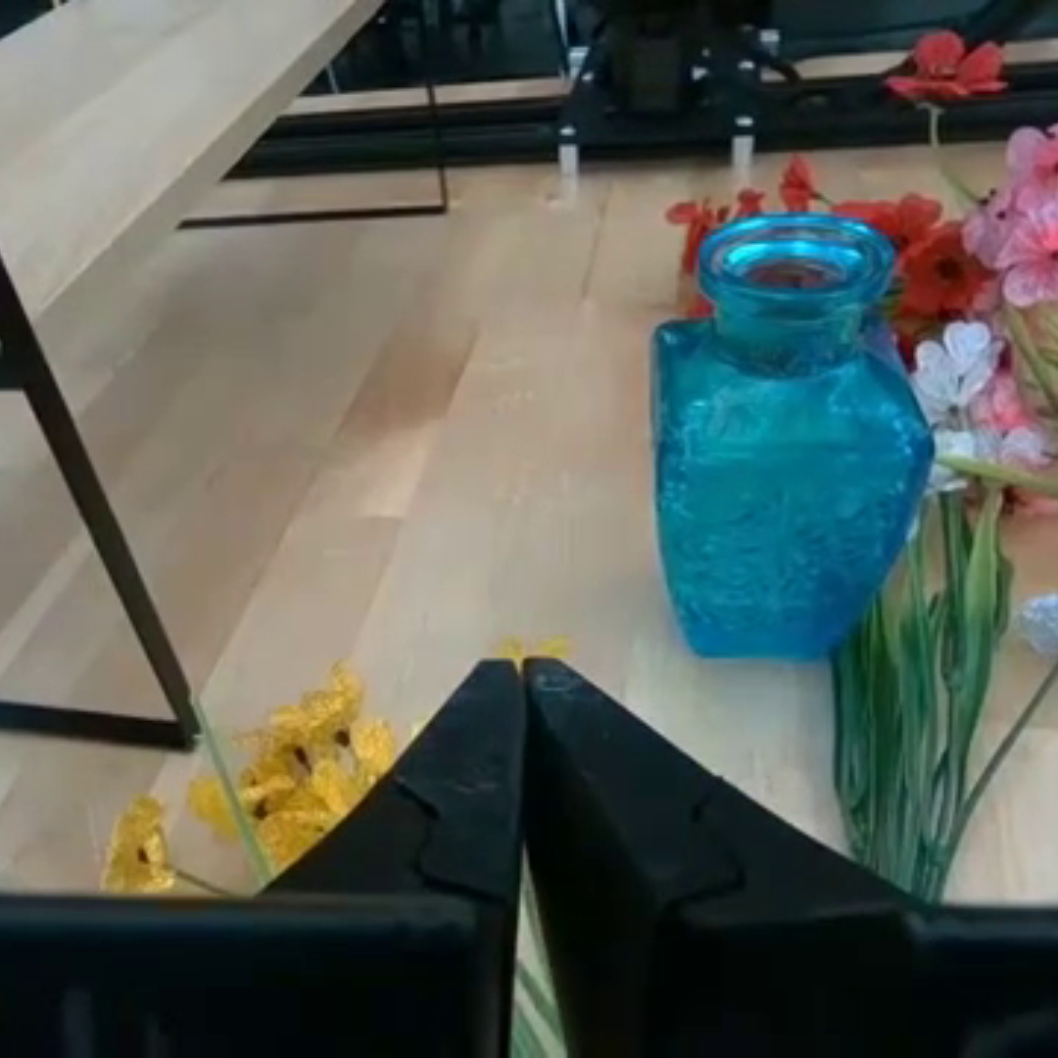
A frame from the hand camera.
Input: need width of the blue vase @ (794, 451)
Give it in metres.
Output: 0.066
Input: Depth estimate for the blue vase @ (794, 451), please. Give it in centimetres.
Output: 23.8
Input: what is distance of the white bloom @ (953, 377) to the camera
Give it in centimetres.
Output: 33.1
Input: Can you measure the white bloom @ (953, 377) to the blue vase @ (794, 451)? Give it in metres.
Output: 0.137
